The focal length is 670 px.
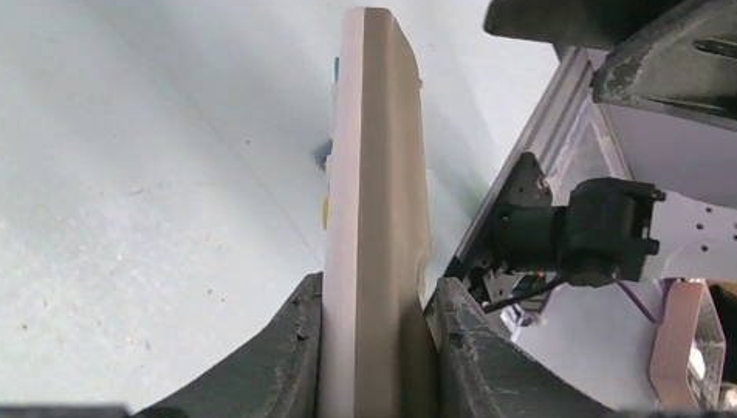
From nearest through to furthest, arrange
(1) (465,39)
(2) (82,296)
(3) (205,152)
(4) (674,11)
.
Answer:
1. (4) (674,11)
2. (2) (82,296)
3. (3) (205,152)
4. (1) (465,39)

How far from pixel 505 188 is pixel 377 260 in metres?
0.55

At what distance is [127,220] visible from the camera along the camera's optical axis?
0.37m

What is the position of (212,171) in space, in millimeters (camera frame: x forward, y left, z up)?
(415, 96, 24)

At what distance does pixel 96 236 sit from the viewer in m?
0.36

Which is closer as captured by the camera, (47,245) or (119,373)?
(47,245)

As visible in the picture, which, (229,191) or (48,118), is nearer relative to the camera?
(48,118)

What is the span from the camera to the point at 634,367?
89.6cm

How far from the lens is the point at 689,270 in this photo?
0.53 m

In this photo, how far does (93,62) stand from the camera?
1.188 feet

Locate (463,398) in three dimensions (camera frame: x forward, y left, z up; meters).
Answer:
(0.086, -0.012, -0.024)

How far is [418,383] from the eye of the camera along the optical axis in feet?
0.37

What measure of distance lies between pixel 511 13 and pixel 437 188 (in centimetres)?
32.8

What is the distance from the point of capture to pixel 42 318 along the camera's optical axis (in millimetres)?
337

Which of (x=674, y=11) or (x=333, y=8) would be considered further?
(x=333, y=8)

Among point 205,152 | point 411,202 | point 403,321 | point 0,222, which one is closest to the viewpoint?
point 403,321

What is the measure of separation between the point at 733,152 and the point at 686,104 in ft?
2.26

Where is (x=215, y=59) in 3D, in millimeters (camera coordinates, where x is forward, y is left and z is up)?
(420, 95, 94)

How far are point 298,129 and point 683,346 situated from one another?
2.383ft

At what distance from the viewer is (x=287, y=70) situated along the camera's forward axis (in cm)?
46.3

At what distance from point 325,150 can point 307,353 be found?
0.39 metres

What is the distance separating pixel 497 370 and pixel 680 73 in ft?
0.52

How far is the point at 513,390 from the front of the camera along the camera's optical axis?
8.5cm
